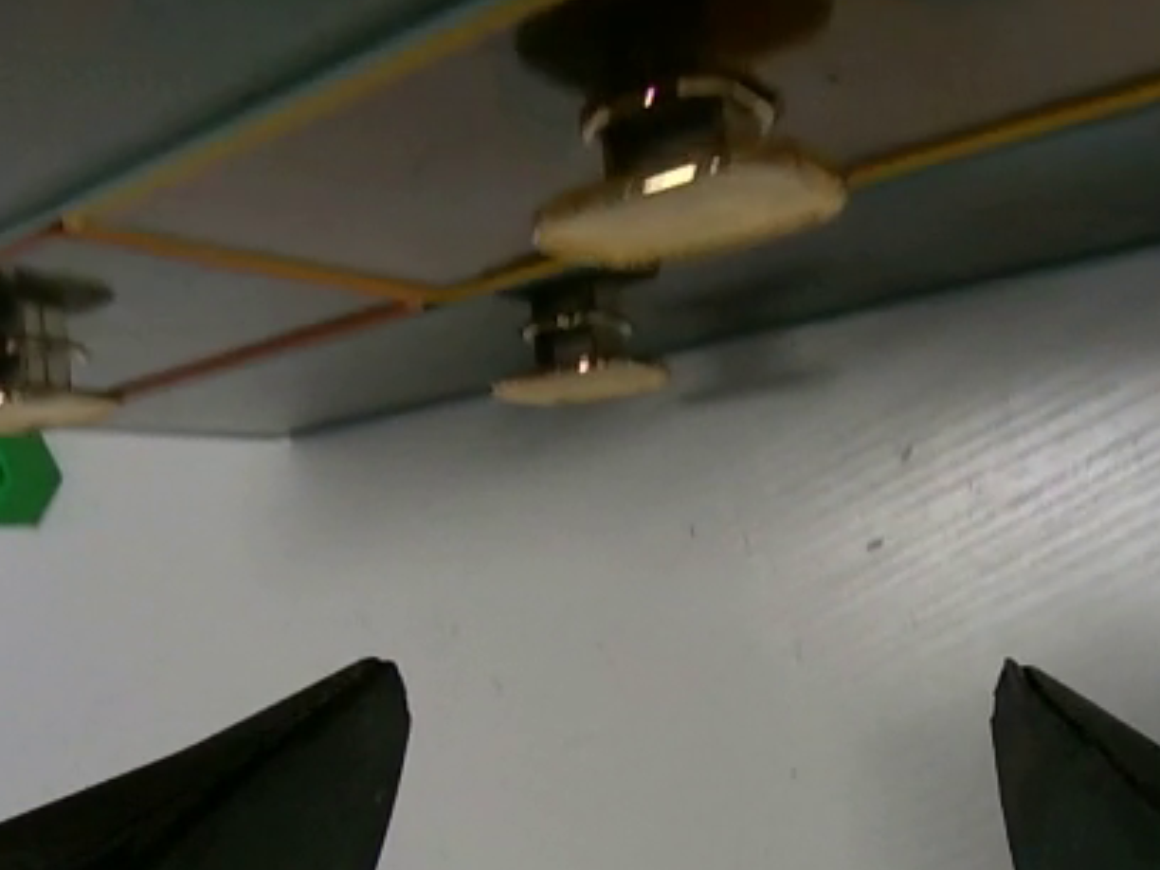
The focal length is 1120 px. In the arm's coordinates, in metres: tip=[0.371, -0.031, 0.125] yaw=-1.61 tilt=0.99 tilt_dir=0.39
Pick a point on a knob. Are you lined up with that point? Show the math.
Knob: at (683, 194)
Going straight down, the gripper lands at: (993, 637)
Gap right in the image ≈ 0.008 m (as if seen from straight overhead; perspective puts the point's pixel left of the landing spot)
Gap up in the image ≈ 0.061 m
Image right, in the arm's axes = (cos(yaw), sin(yaw)) = (cos(-1.61), sin(-1.61)) = (-0.039, -0.999)
Image up, in the arm's axes = (-sin(yaw), cos(yaw)) = (0.999, -0.039)
Move = gap right * image right + gap up * image up = 0.008 * (-0.039, -0.999) + 0.061 * (0.999, -0.039) = (0.061, -0.010) m
New position = tip + move = (0.371, -0.031) + (0.061, -0.010) = (0.432, -0.041) m
Length of the move = sqrt(0.061^2 + (-0.010)^2) = 0.062 m
Lined up (within 0.02 m)? 0.062 >= 0.02, so no
